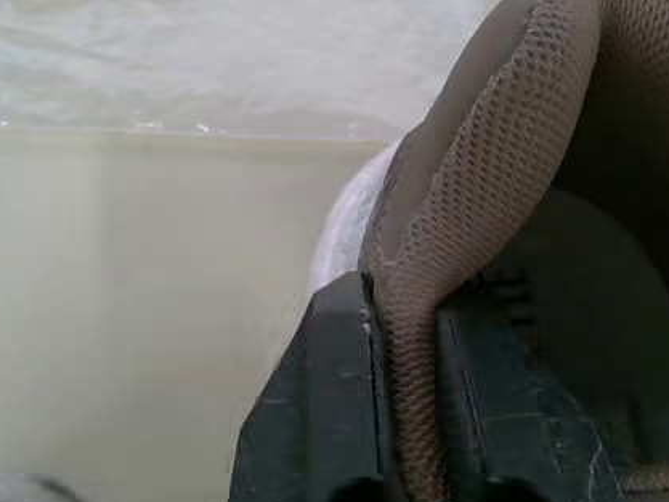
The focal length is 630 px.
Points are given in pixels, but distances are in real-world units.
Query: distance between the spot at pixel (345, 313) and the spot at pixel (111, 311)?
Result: approx 107 mm
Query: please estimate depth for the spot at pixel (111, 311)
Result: 163 mm.
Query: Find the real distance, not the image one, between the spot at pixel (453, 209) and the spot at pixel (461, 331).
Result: approx 14 mm
